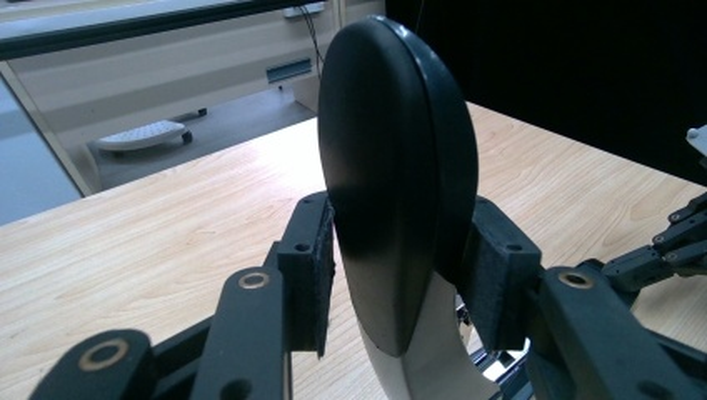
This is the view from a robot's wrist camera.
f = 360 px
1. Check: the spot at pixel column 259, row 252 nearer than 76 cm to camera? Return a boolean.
true
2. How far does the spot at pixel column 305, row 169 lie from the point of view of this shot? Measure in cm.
about 50.6 cm
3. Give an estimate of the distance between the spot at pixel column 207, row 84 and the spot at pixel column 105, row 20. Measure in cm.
about 52.6 cm
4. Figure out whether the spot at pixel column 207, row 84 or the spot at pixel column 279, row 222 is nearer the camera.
the spot at pixel column 279, row 222
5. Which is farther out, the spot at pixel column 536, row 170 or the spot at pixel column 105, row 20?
the spot at pixel column 105, row 20
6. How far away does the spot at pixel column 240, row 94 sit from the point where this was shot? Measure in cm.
about 155.2 cm
